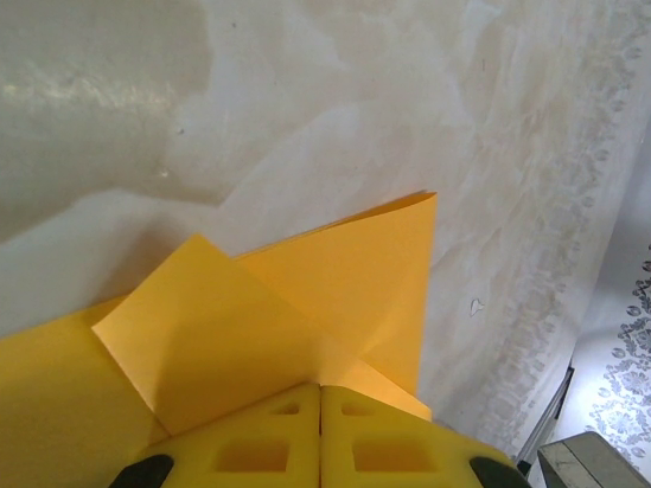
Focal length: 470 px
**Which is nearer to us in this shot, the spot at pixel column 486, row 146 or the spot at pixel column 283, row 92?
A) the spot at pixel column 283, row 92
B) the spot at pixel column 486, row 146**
A)

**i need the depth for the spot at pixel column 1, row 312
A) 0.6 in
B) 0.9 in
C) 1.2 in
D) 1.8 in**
D)

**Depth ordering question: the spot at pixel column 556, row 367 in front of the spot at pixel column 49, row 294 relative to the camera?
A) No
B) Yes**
A)

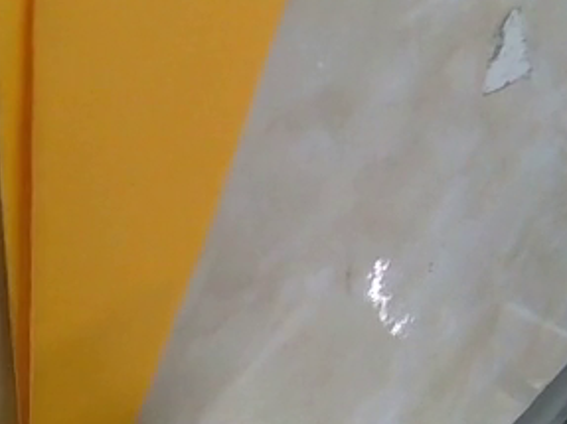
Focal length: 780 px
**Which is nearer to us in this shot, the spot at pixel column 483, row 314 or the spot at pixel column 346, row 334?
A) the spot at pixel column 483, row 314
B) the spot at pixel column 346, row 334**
B)

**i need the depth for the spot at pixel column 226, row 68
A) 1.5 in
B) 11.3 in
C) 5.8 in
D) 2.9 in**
D)

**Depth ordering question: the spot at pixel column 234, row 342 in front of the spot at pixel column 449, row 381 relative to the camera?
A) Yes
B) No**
A)

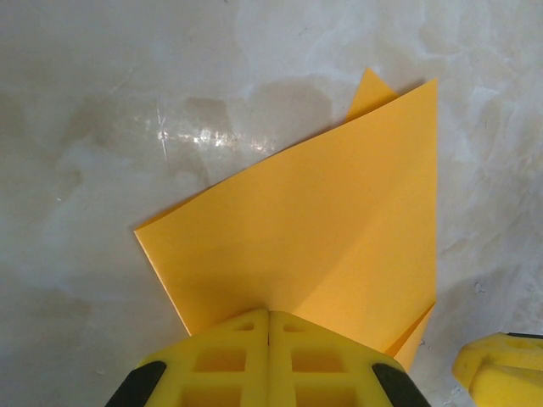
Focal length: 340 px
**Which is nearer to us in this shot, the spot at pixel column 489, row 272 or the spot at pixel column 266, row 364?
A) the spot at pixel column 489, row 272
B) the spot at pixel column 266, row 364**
B)

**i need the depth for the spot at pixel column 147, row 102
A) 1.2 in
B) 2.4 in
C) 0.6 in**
B)

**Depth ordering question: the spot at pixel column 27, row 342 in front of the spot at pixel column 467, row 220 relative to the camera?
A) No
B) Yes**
B)

